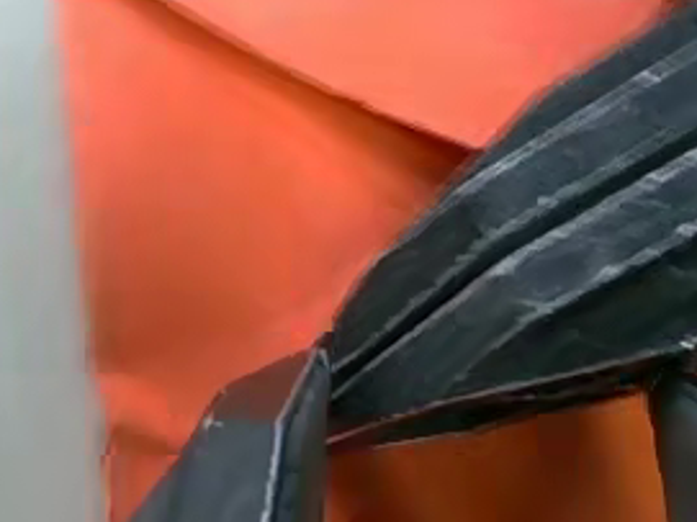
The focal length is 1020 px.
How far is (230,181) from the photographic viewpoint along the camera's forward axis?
0.428 feet

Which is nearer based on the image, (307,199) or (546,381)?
(546,381)

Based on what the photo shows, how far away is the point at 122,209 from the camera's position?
12.8 centimetres

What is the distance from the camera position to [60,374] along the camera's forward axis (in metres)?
0.12

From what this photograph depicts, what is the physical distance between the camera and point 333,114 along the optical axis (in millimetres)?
137

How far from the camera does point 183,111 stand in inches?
5.33

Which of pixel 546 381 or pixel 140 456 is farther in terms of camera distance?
pixel 140 456

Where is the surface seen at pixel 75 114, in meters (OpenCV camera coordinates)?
(-0.035, -0.019, 0.136)

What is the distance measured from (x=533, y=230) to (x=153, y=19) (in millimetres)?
73

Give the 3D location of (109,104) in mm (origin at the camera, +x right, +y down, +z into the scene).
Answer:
(-31, -20, 136)

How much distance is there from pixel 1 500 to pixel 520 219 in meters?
0.07

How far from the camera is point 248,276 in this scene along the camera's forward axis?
0.12 metres

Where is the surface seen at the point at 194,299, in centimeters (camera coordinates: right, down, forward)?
(-1.8, 0.5, 12.3)

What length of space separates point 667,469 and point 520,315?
18 mm

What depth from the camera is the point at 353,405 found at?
9.8 cm

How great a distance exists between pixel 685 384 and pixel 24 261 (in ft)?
0.27

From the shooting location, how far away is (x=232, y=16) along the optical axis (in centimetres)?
14.4

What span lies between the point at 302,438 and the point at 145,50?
0.265ft

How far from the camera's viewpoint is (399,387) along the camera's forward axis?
0.10m
